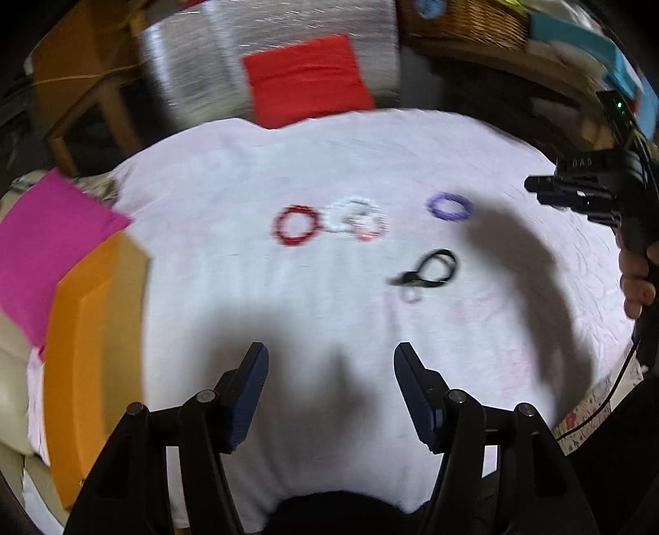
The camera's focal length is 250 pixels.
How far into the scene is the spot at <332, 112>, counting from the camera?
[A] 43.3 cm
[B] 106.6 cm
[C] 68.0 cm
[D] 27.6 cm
C
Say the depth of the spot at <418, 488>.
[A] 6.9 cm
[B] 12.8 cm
B
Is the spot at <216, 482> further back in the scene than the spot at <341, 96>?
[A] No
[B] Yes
A
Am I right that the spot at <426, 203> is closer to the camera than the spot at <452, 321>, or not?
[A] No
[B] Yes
A
